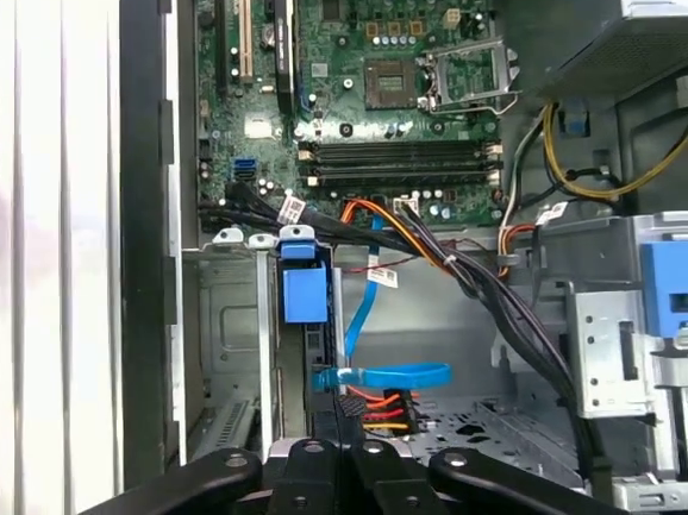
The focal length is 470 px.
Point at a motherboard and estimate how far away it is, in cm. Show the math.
Pixel: (356, 74)
Opposite edges: (199, 85), (510, 85)
Span in the image = 510 - 199 = 311 px
True span ≈ 24.5 cm
Distance from the camera = focal length · true span / span in the image = 470 · 24.5 / 311 = 37.0 cm
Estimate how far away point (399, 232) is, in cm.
32.7
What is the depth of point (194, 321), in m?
0.363
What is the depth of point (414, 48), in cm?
38.8
